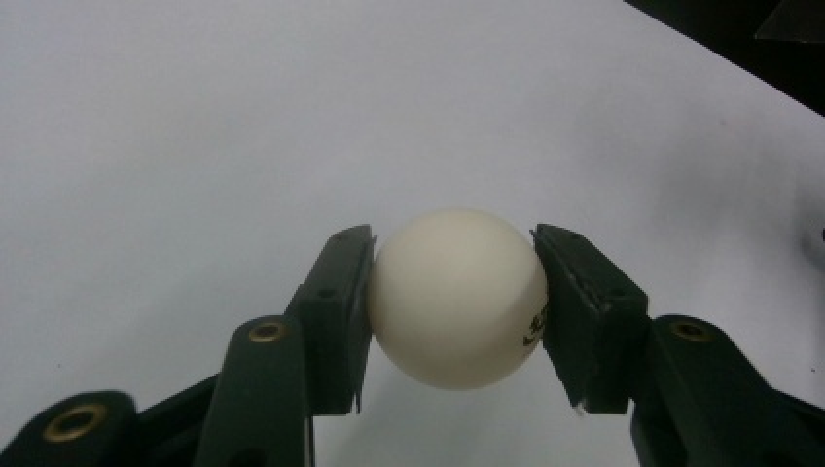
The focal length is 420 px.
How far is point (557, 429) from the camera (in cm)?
16.5
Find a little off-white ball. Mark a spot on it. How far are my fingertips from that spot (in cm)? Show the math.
Where the fingertips would meet: pixel (448, 261), depth ~ 11.4 cm
Little off-white ball: pixel (456, 288), depth ~ 7.2 cm
Forward = object depth - fingertip depth = 7.2 - 11.4 = -4.2 cm
Right of the fingertips ~ -0.2 cm
Down from the fingertips ~ 0.2 cm
Straight-line distance = sqrt(forward**2 + right**2 + down**2) = sqrt((-4.2)**2 + (-0.2)**2 + 0.2**2) = 4.2 cm
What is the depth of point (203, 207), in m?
0.179
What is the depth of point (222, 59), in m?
0.222
